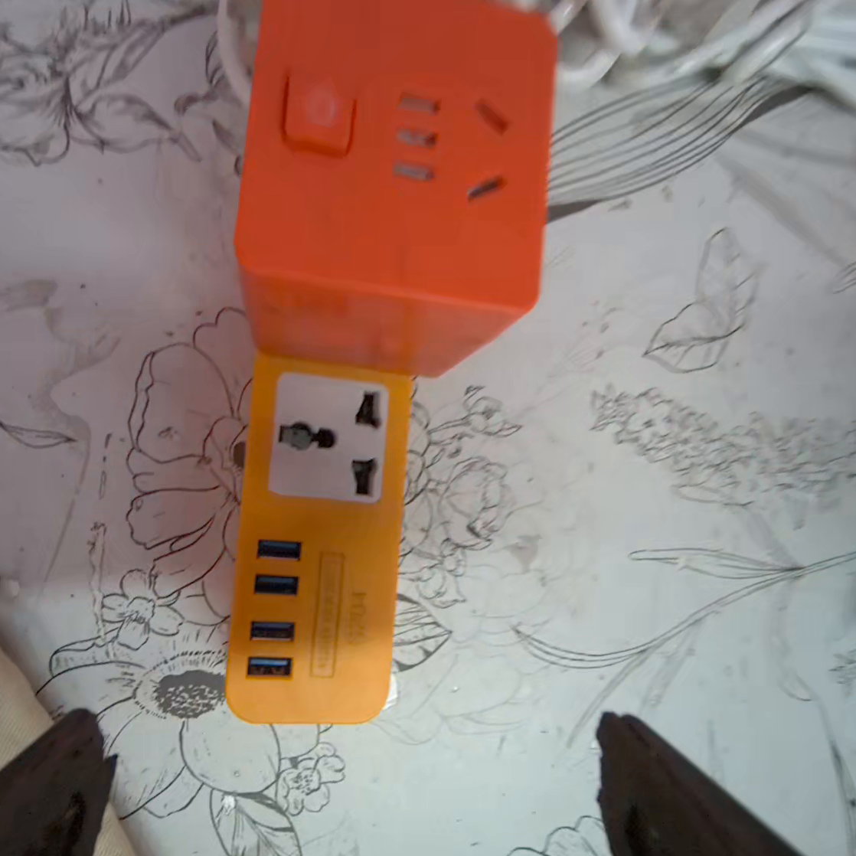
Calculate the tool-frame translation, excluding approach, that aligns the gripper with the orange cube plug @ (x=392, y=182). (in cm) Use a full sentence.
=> Aligning the claw with the orange cube plug @ (x=392, y=182) in gripper coordinates takes 0.7 cm to the right and 8.6 cm up.
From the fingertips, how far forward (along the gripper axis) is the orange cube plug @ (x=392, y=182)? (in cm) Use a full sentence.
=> The approach-axis offset between the TCP and the orange cube plug @ (x=392, y=182) is 4.3 cm.
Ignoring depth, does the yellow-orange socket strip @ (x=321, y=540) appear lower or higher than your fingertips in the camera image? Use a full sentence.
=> In the camera image, the yellow-orange socket strip @ (x=321, y=540) appears higher than the fingertips.
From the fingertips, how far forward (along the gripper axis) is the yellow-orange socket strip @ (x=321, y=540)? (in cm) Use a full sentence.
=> The approach-axis offset between the TCP and the yellow-orange socket strip @ (x=321, y=540) is 4.8 cm.
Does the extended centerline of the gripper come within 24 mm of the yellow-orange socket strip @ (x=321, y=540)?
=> Yep
